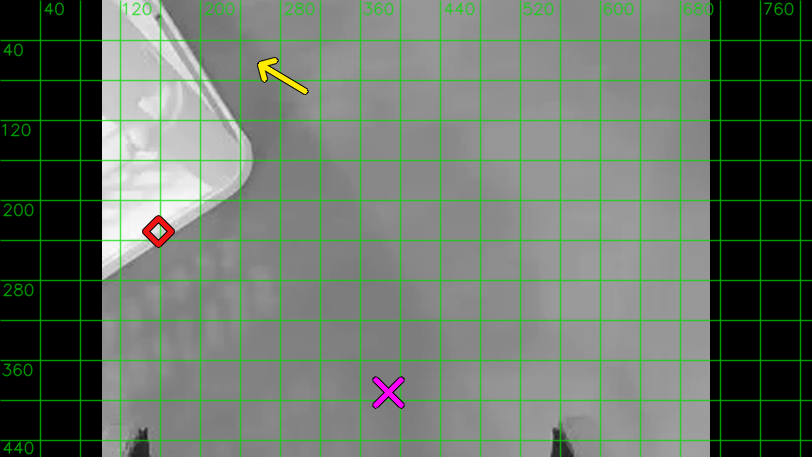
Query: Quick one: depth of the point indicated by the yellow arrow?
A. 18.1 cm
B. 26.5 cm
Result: B.
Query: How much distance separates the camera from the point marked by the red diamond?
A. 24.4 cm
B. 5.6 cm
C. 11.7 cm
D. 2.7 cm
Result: A.
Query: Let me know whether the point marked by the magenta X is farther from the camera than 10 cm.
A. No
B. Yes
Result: B.
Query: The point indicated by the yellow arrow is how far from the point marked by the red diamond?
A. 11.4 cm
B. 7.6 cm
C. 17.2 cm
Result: B.
